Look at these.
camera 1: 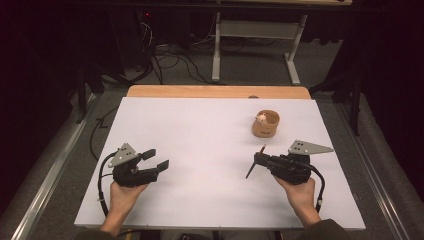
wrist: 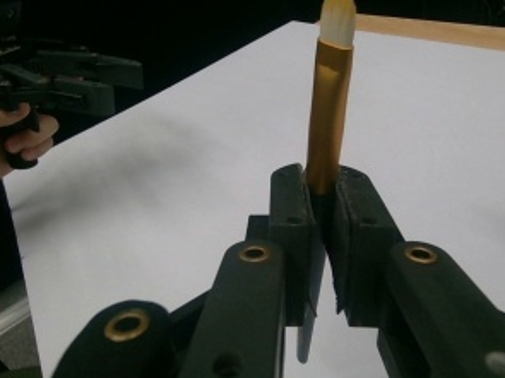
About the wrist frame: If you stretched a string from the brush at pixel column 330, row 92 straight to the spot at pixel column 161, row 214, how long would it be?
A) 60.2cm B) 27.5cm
B) 27.5cm
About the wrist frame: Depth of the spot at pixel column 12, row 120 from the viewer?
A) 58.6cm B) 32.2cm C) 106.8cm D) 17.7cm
B) 32.2cm
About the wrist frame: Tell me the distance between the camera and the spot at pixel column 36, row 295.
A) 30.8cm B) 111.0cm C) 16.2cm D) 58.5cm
A) 30.8cm
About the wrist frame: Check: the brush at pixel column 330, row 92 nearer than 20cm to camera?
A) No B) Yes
B) Yes
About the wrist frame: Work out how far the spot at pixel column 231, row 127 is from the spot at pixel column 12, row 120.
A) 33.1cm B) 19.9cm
B) 19.9cm
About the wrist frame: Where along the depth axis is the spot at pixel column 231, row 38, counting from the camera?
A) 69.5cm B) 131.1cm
B) 131.1cm
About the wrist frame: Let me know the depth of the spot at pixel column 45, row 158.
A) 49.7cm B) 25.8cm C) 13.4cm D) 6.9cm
A) 49.7cm
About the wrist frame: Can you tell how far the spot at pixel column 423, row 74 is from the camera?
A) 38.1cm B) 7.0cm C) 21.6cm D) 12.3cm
A) 38.1cm
